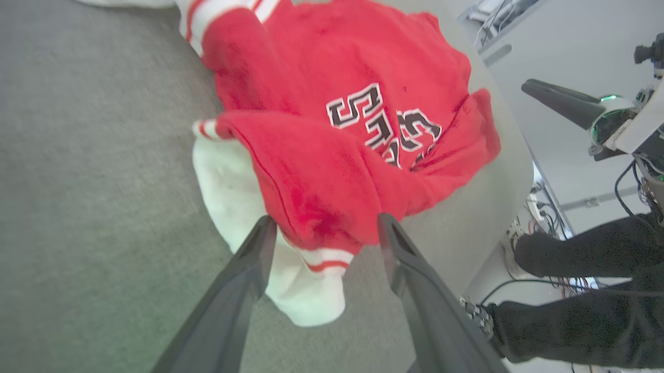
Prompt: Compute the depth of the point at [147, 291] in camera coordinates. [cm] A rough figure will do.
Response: Roughly 12cm.

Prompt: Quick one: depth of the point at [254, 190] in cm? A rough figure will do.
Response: Approximately 14cm.

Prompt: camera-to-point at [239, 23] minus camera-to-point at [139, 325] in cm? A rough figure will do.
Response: My estimate is 4cm.

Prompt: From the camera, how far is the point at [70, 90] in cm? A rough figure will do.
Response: It's 13cm away.

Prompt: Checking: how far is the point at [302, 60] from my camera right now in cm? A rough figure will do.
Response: The point at [302, 60] sits about 21cm away.

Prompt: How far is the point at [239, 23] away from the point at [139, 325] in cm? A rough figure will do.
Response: Around 17cm, point to point.

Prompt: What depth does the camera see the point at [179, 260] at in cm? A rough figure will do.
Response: Depth: 13cm.

